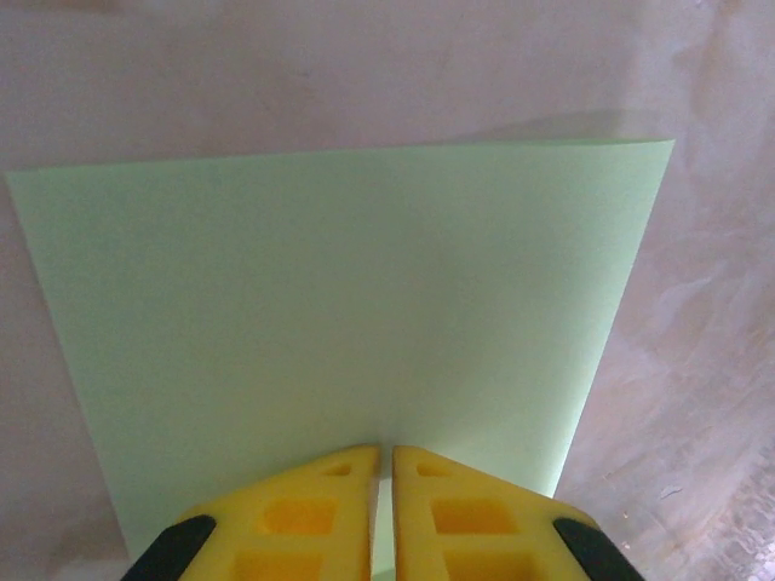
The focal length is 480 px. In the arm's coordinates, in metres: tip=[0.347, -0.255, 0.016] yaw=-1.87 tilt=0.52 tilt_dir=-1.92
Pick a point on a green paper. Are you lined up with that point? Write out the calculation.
Green paper: pixel (264, 314)
Going straight down, the gripper lands at: (382, 466)
Offset right in the image ≈ -0.020 m
Offset up in the image ≈ 0.040 m
Image right, in the arm's axes = (cos(yaw), sin(yaw)) = (cos(-1.87), sin(-1.87)) = (-0.295, -0.956)
Image up, in the arm's axes = (-sin(yaw), cos(yaw)) = (0.956, -0.295)
Move = offset right * image right + offset up * image up = -0.020 * (-0.295, -0.956) + 0.040 * (0.956, -0.295) = (0.044, 0.007) m
Goal = tip + move = (0.347, -0.255) + (0.044, 0.007) = (0.391, -0.248) m
Distance to move = sqrt(0.044^2 + 0.007^2) = 0.045 m
Lined up (within 0.02 m)? 0.045 >= 0.02, so no
